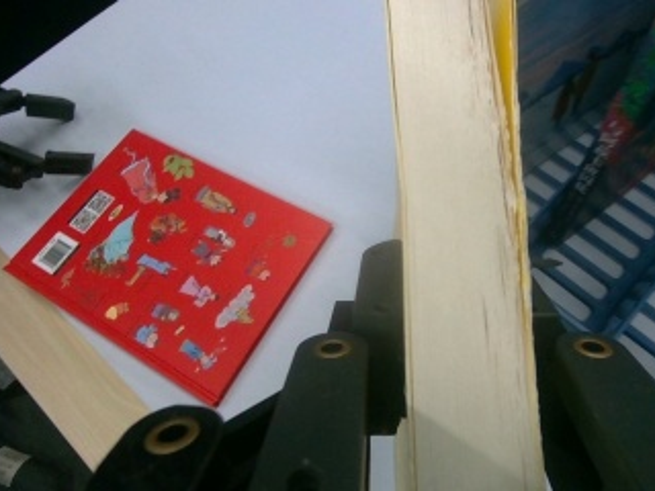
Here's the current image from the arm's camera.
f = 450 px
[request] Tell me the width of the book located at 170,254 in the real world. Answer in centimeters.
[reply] Looks like 17.0 cm.
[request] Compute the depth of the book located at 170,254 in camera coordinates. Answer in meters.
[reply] Approximately 0.390 m.
